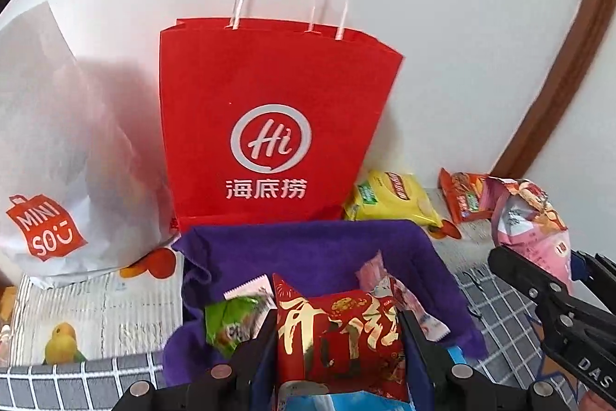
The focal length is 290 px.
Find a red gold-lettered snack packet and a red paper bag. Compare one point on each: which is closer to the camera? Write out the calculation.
Red gold-lettered snack packet: at (339, 343), depth ~ 9.0 cm
Red paper bag: at (272, 109), depth ~ 24.6 cm
Compare the depths: 9.0 < 24.6
Answer: red gold-lettered snack packet
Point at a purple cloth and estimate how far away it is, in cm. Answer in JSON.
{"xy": [318, 258], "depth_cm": 37.9}
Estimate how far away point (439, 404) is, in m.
0.067
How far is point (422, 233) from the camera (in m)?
0.428
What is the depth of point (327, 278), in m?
0.362
